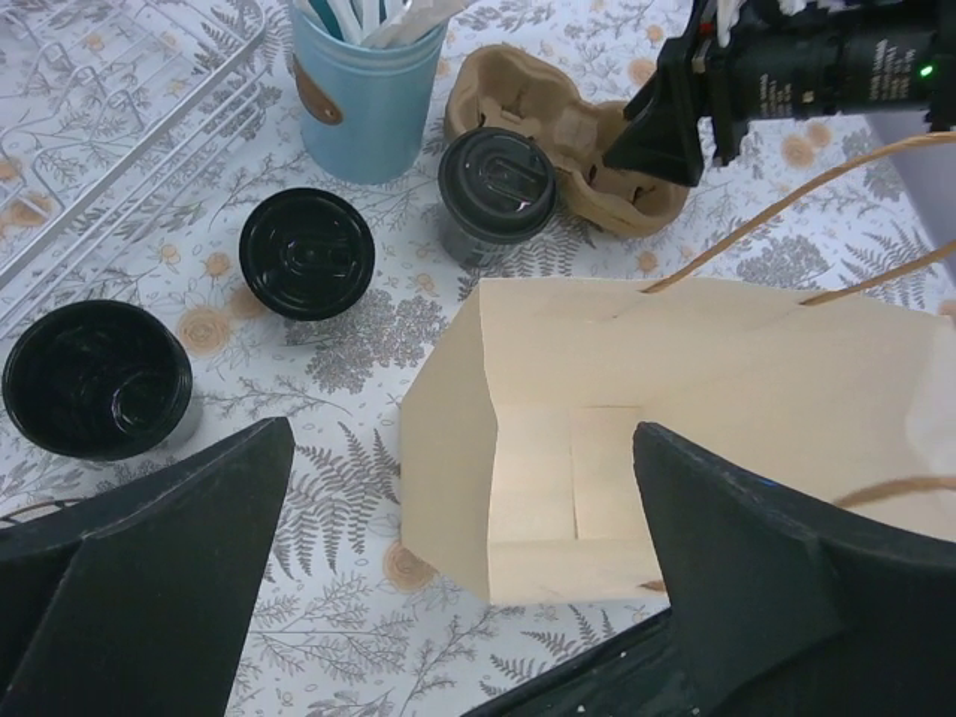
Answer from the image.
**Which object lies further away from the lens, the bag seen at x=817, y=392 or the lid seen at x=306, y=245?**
The lid, it's more distant.

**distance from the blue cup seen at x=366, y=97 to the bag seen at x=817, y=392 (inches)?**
13.2 inches

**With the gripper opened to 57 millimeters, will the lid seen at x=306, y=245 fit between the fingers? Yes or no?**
no

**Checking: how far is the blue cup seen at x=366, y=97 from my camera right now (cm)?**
About 40.3 centimeters.

